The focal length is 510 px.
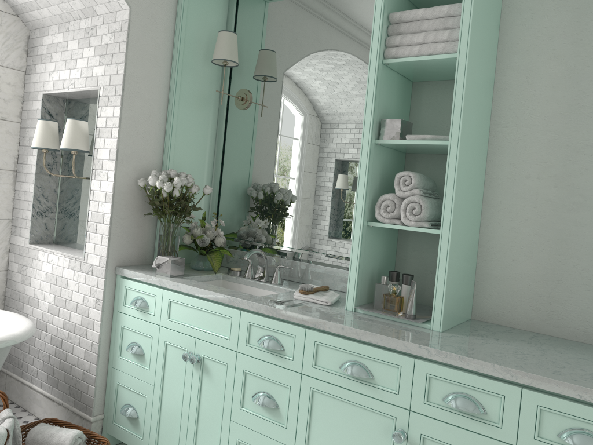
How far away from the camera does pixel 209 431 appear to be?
8.87 feet

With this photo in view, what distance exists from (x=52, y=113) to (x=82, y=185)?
0.59 meters

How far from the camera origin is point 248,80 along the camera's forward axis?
3620 millimetres

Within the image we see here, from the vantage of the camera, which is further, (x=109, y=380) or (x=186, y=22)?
(x=186, y=22)

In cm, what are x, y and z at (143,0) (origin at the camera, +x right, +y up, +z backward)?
(-96, 126, -323)

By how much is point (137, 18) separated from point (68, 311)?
6.37 feet

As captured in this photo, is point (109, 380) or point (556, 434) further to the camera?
point (109, 380)

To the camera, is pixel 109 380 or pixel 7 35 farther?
pixel 7 35

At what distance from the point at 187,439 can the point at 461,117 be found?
2188mm

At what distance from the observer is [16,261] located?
3.80 metres

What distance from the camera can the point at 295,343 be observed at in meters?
2.41

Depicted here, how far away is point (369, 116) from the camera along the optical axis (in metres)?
2.56

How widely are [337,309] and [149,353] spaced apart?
121 centimetres

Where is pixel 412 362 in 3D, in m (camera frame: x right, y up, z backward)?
(0.47, -0.65, -2.08)

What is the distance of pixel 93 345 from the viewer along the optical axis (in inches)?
126

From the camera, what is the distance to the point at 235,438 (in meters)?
2.59

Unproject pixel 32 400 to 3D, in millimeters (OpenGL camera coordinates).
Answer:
(-1843, -1395, -3585)

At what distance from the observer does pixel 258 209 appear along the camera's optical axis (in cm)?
351

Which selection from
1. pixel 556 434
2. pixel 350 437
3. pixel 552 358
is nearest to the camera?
pixel 556 434

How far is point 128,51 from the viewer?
317 cm

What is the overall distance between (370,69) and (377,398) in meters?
1.54

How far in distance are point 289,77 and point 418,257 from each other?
1462 millimetres

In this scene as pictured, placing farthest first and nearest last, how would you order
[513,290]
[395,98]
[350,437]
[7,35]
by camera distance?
[7,35] > [395,98] > [513,290] > [350,437]
